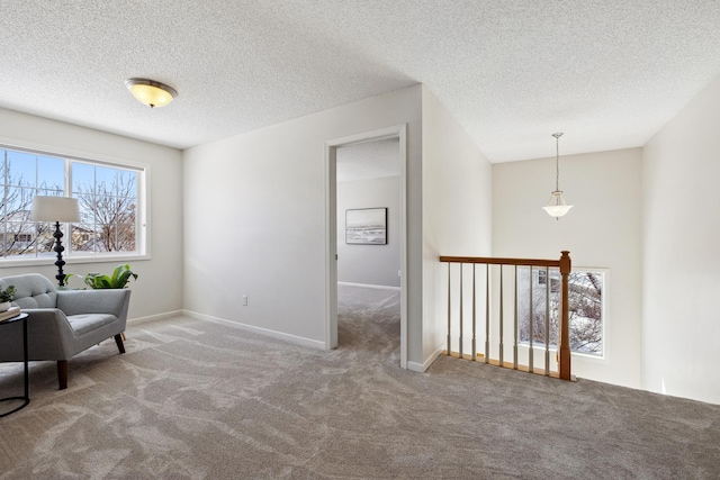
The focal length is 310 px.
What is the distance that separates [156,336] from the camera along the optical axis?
3531 mm

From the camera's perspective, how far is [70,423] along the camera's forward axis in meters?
1.90

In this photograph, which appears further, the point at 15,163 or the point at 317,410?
the point at 15,163

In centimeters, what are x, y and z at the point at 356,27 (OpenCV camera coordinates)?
(-2, -134, 194)

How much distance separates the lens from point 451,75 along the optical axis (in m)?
2.51

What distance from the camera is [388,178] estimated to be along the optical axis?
673 centimetres

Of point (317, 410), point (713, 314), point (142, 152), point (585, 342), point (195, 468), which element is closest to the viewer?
point (195, 468)

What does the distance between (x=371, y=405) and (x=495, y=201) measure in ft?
15.6

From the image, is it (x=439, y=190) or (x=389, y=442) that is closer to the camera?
(x=389, y=442)

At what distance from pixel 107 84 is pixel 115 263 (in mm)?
2303

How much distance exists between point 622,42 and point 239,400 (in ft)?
11.7

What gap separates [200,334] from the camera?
3605 millimetres

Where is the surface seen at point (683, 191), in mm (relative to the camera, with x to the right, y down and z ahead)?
(3243, -485, 3082)

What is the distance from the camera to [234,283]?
3.92 m

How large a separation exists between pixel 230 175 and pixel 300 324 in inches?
84.1

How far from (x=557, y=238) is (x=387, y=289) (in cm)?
331

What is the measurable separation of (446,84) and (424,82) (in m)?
0.20

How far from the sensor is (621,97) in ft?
9.50

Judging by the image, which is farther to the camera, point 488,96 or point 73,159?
point 73,159

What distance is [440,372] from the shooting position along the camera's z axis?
8.57ft

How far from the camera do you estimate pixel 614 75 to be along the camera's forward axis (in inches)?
98.4

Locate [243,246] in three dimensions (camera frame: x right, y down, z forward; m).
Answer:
(-1.46, 0.08, 3.85)

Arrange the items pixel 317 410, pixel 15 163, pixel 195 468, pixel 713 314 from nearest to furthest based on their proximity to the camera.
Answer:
1. pixel 195 468
2. pixel 317 410
3. pixel 713 314
4. pixel 15 163
